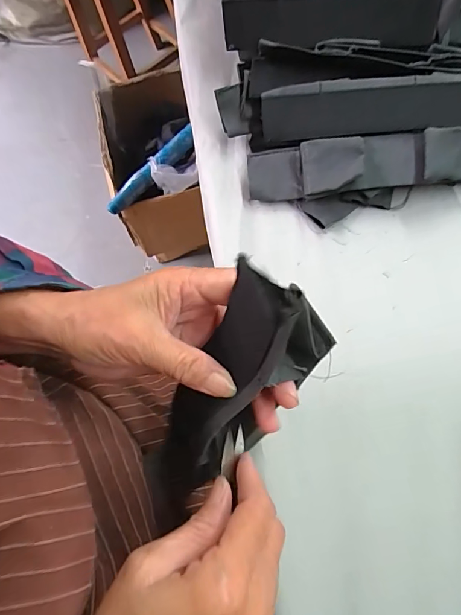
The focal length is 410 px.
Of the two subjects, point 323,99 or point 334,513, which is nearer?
point 334,513

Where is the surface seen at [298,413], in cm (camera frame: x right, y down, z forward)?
(5.8, 8.8, 33.2)

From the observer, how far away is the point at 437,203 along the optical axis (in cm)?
35.5

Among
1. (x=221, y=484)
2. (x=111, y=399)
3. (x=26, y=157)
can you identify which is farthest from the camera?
(x=26, y=157)

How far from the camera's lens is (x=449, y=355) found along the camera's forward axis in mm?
306

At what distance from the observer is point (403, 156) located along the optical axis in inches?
13.48

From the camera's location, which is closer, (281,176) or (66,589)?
(66,589)

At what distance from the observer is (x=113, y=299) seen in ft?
0.760

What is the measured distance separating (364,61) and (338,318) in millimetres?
221

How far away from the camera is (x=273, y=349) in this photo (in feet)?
0.651

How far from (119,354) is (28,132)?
1.584 m

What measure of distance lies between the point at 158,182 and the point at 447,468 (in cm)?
83.8

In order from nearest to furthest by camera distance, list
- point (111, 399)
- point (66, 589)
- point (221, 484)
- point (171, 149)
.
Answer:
1. point (66, 589)
2. point (221, 484)
3. point (111, 399)
4. point (171, 149)

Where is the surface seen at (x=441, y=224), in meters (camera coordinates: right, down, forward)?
(0.188, -0.072, 0.347)

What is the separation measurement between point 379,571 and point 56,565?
213mm

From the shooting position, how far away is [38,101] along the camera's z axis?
156.5 cm

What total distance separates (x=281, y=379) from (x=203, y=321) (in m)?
0.060

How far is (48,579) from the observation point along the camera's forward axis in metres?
0.185

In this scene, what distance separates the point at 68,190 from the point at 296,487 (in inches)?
58.13

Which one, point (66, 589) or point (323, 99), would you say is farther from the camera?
point (323, 99)

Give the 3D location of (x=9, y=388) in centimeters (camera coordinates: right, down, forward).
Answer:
(-10.2, 3.9, 20.8)

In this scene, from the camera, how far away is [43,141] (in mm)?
1512

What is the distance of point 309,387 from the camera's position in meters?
0.330
